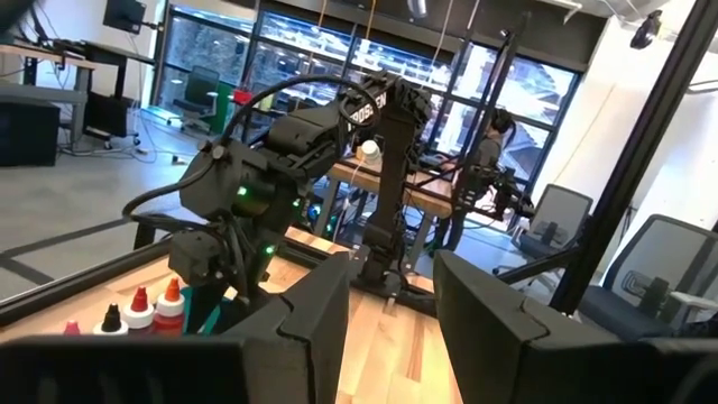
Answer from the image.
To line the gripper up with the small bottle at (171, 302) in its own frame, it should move 22 centimeters to the left and 18 centimeters down.
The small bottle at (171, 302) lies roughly 37 centimeters from the fingertips.
